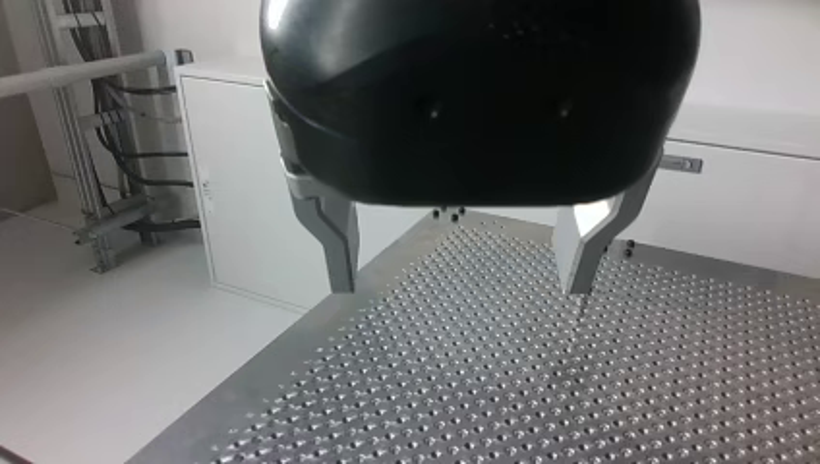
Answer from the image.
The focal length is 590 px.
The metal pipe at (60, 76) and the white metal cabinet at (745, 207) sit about 1797 mm from each other.
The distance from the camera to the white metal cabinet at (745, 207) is 1119 mm.
